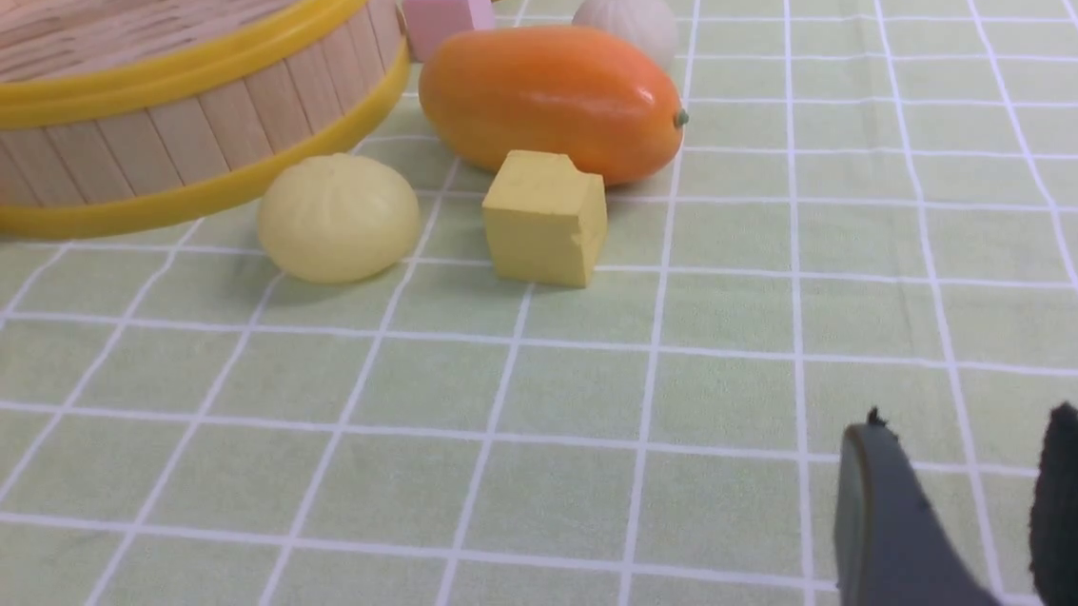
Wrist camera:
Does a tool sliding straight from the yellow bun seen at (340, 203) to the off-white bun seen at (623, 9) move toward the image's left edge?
no
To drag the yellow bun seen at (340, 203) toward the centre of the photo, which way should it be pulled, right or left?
right
